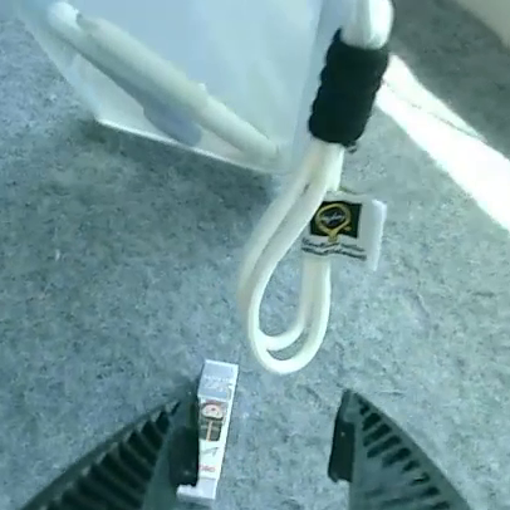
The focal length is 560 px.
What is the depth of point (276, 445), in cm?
25.2
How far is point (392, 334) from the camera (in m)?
0.290
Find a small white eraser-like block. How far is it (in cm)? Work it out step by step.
Pixel: (219, 376)
Endpoints: (196, 501), (222, 362)
Apparent size = sqrt((222 - 196)^2 + (501 - 362)^2) = 141 px
Actual size ≈ 6.0 cm
Distance from the camera = focal length * actual size / apparent size = 560 * 6.0 / 141 = 23.8 cm
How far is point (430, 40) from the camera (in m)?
0.428
